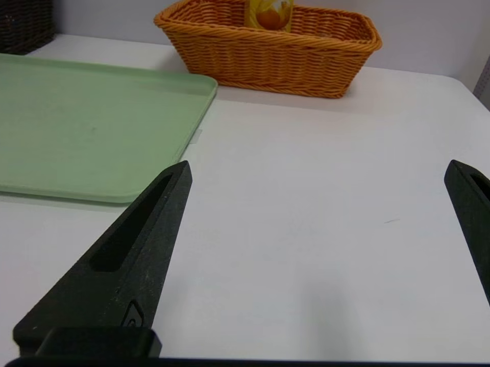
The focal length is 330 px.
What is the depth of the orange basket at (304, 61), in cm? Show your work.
Real size ~ 25.3 cm
Edge pixels: (167, 36), (367, 57)
Apparent size = sqrt((367 - 167)**2 + (57 - 36)**2) = 201 px
Distance = focal length * real size / apparent size = 330 * 25.3 / 201 = 41.5 cm
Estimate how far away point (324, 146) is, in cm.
37.3
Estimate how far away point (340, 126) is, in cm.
41.3
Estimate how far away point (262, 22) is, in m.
0.44
